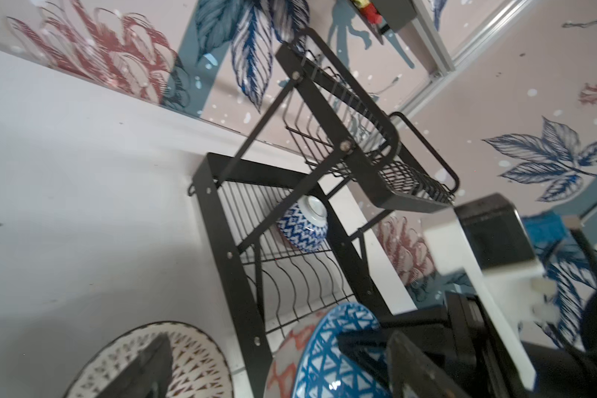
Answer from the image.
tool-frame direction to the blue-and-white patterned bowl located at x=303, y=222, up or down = down
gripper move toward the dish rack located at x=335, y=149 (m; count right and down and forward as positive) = (0.050, -0.027, 0.153)
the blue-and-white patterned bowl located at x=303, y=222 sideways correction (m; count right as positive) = 0.045
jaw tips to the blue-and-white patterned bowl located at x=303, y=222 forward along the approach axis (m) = 0.317
